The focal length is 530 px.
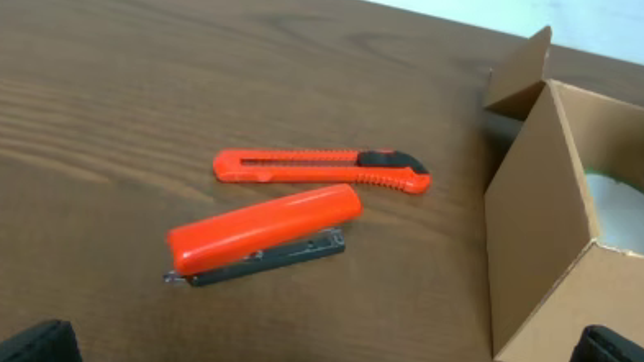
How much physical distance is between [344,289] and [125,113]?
0.194m

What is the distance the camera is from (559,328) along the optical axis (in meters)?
0.252

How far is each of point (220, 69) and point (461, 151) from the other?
203 millimetres

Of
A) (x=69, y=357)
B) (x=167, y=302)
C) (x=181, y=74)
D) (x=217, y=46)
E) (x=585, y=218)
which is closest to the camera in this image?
(x=69, y=357)

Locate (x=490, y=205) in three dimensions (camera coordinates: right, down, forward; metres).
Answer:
(0.115, 0.017, 0.363)

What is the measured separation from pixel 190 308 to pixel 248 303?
29mm

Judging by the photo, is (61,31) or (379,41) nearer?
(61,31)

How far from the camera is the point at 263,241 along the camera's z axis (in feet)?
0.891

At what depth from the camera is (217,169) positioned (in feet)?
1.085

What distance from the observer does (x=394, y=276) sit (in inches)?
12.20

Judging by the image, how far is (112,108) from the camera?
36.3 cm

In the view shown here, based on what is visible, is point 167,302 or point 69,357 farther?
point 167,302

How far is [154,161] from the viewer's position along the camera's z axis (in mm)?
335

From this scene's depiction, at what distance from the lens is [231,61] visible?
440 mm

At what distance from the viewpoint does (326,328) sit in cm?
27.4

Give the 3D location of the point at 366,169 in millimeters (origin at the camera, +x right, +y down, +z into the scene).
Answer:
(30, -8, 359)

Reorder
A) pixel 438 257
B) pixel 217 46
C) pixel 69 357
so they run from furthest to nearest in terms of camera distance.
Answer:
pixel 217 46
pixel 438 257
pixel 69 357

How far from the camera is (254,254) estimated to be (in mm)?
284

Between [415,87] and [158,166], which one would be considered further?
[415,87]

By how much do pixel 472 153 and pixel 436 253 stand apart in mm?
121

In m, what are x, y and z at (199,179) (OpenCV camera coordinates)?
(-0.077, -0.001, 0.332)

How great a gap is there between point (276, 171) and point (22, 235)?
0.478ft

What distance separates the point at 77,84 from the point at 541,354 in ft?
1.116
